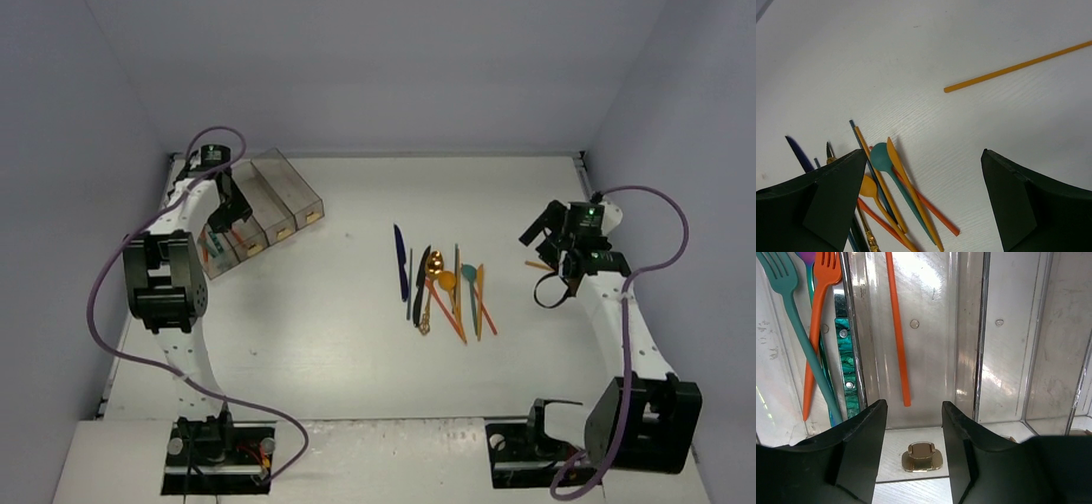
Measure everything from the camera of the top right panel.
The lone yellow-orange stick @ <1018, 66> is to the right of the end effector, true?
Yes
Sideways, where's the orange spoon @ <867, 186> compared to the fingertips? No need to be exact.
Left: 87 millimetres
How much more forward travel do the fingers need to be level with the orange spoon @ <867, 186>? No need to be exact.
60 millimetres
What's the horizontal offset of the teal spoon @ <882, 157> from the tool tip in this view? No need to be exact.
Left: 62 millimetres
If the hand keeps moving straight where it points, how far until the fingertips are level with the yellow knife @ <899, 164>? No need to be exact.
75 millimetres
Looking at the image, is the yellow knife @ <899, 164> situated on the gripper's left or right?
Left
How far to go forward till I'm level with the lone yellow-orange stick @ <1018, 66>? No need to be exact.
139 millimetres
